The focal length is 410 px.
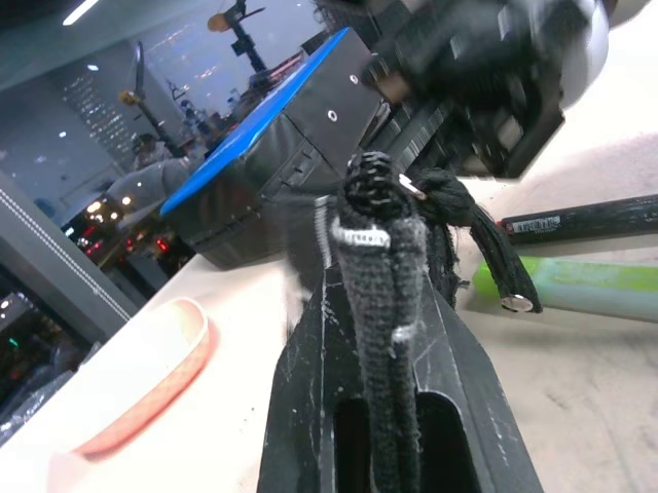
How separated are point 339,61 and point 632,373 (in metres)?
0.461

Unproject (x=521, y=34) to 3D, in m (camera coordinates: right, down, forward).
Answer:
(0.049, -0.056, 0.103)

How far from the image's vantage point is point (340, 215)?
0.061 metres

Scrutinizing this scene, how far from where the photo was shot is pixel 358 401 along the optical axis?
0.061 m

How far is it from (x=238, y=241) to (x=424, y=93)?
35.5 centimetres

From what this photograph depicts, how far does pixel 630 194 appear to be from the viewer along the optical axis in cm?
23.2

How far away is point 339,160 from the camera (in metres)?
0.454

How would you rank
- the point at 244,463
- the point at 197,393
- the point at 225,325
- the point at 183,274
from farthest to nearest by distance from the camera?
1. the point at 183,274
2. the point at 225,325
3. the point at 197,393
4. the point at 244,463

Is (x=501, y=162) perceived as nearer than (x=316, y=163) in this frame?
Yes

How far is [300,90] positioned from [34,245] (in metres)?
0.568

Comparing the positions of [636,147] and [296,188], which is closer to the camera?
[636,147]

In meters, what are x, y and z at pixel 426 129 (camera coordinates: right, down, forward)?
(0.030, -0.038, 0.126)

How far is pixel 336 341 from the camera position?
0.068 m

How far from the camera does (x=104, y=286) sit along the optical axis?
0.726 m

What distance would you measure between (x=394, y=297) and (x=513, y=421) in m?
0.027

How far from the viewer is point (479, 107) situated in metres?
0.120

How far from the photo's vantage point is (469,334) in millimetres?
73

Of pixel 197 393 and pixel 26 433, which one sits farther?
pixel 26 433

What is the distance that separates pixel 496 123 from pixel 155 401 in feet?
0.970

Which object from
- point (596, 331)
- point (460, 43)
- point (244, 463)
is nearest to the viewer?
point (460, 43)

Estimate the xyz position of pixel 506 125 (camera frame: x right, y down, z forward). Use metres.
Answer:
(0.053, -0.038, 0.121)

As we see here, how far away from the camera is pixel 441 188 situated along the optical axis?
0.392 ft
